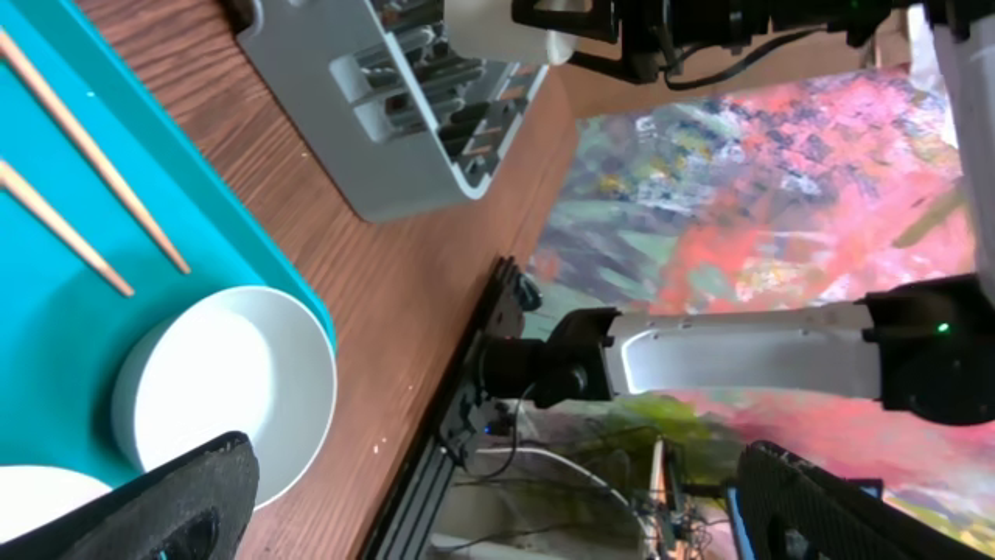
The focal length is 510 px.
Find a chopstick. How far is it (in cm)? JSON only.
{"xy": [67, 117], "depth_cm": 23.8}
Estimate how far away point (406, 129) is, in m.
0.350
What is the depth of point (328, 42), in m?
0.311
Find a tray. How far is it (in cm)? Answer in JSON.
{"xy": [73, 325], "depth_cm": 24.1}
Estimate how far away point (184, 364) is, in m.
0.280
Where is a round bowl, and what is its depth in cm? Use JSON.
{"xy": [229, 367], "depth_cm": 30.4}
